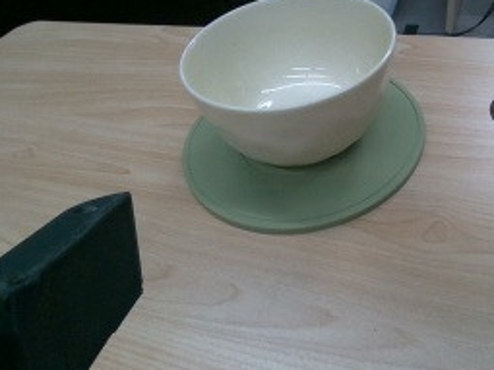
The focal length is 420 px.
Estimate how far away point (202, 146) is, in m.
0.286
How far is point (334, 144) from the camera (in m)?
0.228
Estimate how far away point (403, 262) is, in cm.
20.9
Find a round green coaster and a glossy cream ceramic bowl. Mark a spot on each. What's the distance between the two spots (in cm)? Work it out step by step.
Round green coaster: at (268, 198), depth ~ 24.6 cm
Glossy cream ceramic bowl: at (285, 62), depth ~ 29.6 cm
Difference in the image plane ~ 9.3 cm
Depth difference = 29.6 - 24.6 = 5.0 cm
Total distance = sqrt(difference in the image plane**2 + depth difference**2) = sqrt(9.3**2 + 5.0**2) = 10.6 cm
